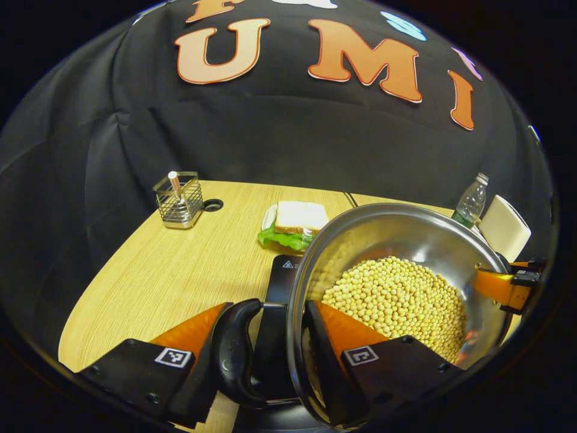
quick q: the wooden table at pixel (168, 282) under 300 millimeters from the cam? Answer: Yes.
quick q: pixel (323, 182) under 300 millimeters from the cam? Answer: No.
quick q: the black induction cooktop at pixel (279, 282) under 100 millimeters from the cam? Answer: No.
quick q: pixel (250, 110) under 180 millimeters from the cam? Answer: No.
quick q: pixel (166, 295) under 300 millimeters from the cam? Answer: Yes.
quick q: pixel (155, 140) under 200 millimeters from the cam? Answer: No.
